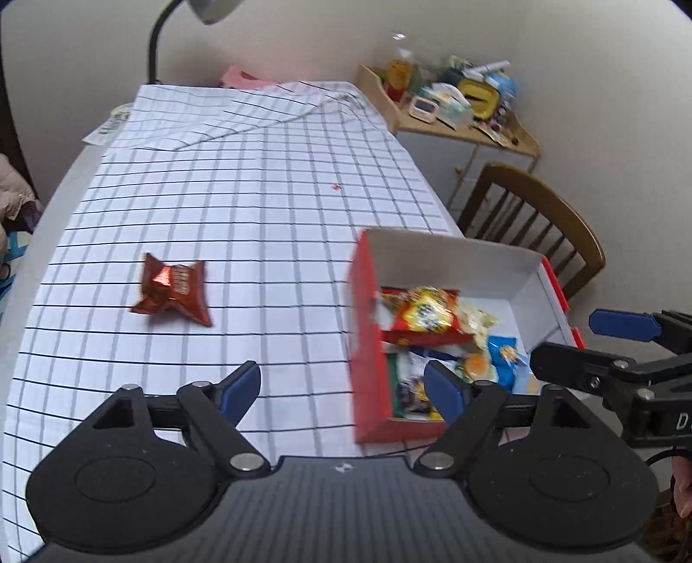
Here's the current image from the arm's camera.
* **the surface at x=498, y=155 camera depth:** 91.0 cm.
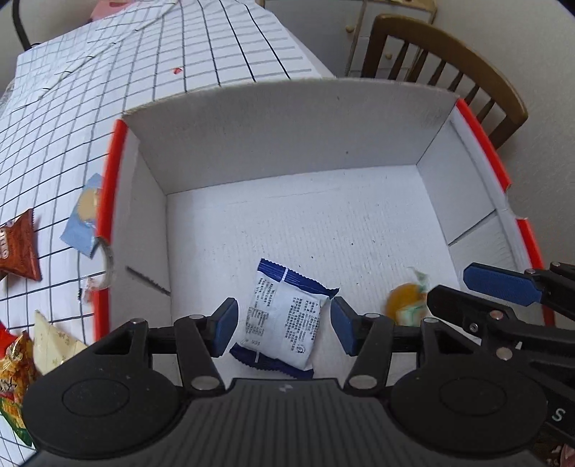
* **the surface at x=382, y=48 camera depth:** 54.5 cm.
